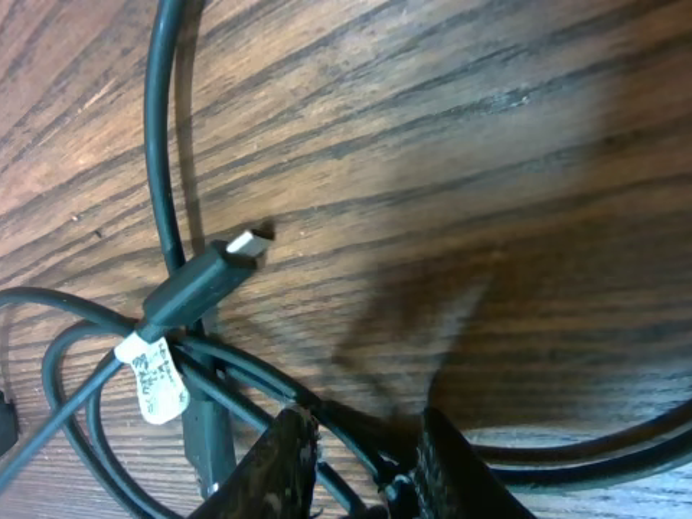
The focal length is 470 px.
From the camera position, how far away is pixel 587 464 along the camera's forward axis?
0.085 m

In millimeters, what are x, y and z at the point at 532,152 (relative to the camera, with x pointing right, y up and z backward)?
(27, 16, -66)

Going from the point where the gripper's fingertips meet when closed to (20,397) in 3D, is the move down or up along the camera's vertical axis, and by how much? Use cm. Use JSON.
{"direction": "down", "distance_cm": 2.0}

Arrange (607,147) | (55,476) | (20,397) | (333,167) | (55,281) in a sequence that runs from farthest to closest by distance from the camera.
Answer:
(55,476) > (20,397) > (55,281) > (333,167) > (607,147)

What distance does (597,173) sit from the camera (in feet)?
0.207

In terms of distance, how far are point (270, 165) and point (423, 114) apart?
0.102 ft

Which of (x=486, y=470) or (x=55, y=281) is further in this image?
(x=55, y=281)

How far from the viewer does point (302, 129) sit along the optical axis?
0.267 ft

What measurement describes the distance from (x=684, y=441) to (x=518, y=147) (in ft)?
0.184

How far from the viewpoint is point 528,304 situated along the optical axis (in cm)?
7.6

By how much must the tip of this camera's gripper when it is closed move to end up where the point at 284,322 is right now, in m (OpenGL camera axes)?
(-0.019, 0.021, -0.010)

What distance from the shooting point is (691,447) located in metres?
0.073

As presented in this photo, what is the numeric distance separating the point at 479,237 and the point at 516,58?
2.7 cm

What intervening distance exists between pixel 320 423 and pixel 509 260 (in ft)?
0.198

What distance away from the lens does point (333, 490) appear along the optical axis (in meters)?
0.115

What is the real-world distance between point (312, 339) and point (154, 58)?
0.204 feet

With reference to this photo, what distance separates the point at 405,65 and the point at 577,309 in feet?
0.153

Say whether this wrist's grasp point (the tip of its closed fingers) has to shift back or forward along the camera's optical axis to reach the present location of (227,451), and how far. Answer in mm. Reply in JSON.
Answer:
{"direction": "forward", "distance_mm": 23}

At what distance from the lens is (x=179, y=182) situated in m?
0.100

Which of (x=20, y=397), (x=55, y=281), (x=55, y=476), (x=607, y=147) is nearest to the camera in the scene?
(x=607, y=147)

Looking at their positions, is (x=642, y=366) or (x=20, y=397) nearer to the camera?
(x=642, y=366)

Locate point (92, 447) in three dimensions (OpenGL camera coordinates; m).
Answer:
(-0.093, -0.069, -0.177)

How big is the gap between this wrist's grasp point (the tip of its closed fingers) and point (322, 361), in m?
0.019

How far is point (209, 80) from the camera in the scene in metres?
0.086

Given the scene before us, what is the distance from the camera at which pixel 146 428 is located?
0.510 feet

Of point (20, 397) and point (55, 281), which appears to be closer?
point (55, 281)

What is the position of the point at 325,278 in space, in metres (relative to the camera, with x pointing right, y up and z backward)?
(-0.004, -0.004, -0.094)
